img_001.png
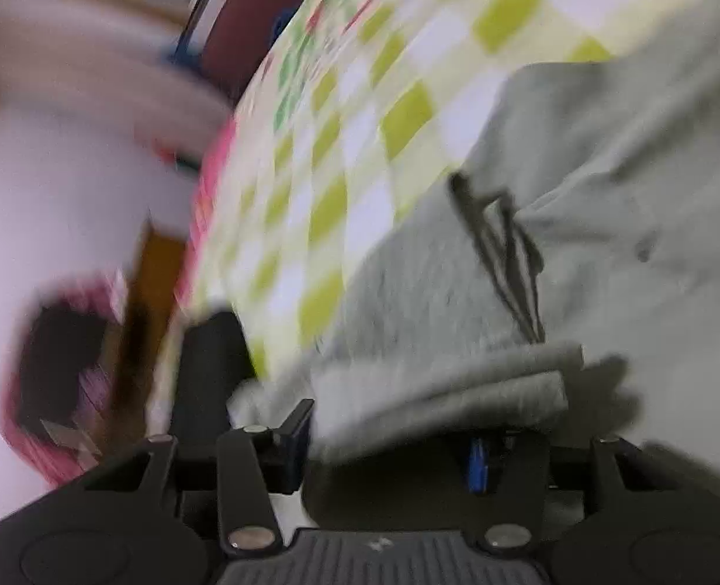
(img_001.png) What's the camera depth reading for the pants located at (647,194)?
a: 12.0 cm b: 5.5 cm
a
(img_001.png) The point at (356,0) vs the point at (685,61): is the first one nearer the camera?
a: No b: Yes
a
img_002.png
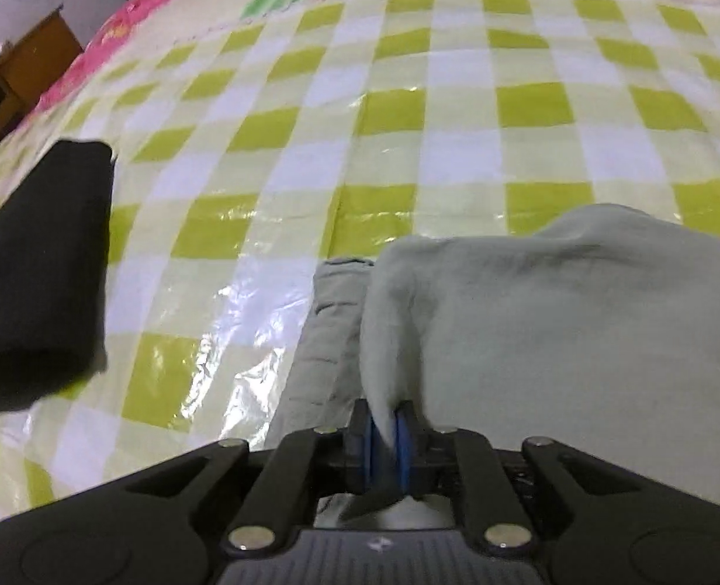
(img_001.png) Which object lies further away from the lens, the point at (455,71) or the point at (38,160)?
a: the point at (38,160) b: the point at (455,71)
a
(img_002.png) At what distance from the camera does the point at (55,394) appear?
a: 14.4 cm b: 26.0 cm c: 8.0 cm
b
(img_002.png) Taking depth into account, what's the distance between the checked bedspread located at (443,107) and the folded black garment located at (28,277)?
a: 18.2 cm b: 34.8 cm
b
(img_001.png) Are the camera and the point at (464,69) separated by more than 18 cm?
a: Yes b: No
a
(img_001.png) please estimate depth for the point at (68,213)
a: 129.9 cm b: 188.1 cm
b
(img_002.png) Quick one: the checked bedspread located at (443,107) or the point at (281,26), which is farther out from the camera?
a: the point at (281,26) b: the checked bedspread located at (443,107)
a
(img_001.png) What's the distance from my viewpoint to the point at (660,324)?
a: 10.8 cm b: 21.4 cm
a
